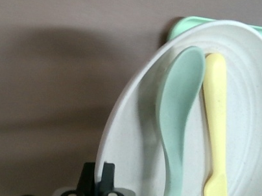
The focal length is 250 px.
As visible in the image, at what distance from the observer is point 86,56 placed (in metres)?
0.28

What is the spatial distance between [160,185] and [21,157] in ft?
0.52

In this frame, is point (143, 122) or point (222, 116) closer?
point (143, 122)

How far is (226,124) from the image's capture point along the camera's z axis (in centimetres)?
21.6

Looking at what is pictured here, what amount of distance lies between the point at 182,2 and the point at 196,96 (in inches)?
7.22

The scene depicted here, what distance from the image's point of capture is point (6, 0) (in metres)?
0.22

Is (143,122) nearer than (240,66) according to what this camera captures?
Yes

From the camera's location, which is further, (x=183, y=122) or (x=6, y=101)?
(x=6, y=101)

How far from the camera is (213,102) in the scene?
20.4cm

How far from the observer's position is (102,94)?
297 mm

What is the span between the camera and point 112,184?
0.14 metres

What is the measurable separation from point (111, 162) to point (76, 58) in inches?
5.79

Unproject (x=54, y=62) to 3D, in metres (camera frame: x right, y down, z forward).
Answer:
(-0.081, -0.038, 0.259)

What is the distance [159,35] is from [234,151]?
162mm

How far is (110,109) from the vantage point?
30.8cm

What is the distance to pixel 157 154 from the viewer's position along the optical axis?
0.18 metres

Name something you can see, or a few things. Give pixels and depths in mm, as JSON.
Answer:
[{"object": "spoon", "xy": [177, 129], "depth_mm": 180}, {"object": "plate", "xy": [190, 129], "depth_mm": 205}]

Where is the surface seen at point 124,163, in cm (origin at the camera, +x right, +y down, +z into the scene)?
(-0.4, 4.4, 16.8)
